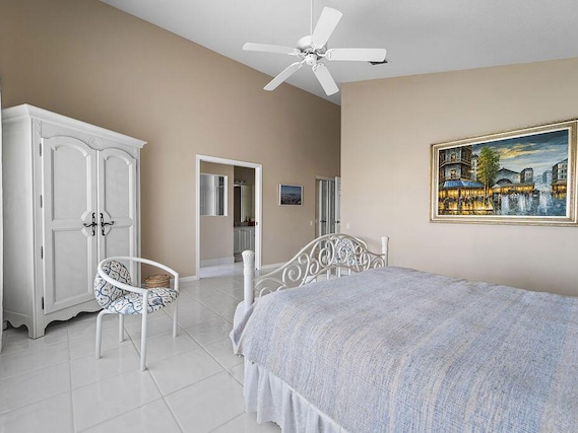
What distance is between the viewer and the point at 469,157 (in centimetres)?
355

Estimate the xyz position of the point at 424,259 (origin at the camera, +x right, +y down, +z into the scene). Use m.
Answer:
(1.86, 0.59, 3.92)

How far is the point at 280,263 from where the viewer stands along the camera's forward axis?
5.73 metres

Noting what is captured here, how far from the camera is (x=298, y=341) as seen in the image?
4.11 feet

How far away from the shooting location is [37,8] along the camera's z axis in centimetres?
293

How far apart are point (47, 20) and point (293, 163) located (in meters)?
4.12

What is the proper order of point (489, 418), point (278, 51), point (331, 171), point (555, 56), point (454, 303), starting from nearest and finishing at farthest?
point (489, 418), point (454, 303), point (278, 51), point (555, 56), point (331, 171)

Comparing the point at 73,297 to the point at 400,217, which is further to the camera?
the point at 400,217

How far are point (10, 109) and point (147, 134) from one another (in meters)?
1.67

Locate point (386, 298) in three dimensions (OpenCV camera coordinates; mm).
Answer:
(548, 465, 1592)

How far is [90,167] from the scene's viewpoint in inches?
106

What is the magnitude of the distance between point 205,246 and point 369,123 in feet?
12.5

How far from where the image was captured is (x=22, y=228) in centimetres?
232

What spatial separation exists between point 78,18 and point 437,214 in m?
5.09

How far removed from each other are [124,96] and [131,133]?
1.57 ft

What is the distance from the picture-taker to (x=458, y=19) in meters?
2.71

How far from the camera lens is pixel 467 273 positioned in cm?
358

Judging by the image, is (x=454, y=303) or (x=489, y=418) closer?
(x=489, y=418)

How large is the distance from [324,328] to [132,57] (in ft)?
14.0

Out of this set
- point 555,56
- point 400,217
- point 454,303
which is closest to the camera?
point 454,303

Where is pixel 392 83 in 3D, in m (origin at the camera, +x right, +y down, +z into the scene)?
(1.52, -1.97, 4.17)

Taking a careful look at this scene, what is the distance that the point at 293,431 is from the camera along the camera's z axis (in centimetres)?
135

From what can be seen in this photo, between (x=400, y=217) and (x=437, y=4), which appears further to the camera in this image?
(x=400, y=217)
